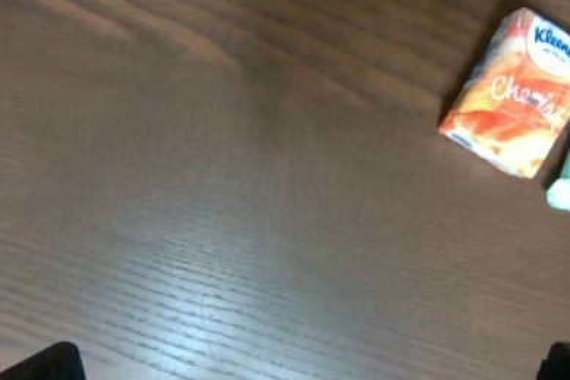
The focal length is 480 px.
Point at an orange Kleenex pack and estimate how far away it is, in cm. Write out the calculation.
Pixel: (537, 69)
Edge pixels: (482, 157), (560, 30)
Apparent size = sqrt((560 - 482)^2 + (157 - 30)^2) = 149 px
Real size: about 7.4 cm
Depth = focal length * real size / apparent size = 480 * 7.4 / 149 = 23.8 cm
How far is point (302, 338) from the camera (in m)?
0.279
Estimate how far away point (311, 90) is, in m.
0.266
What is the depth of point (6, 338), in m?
0.270
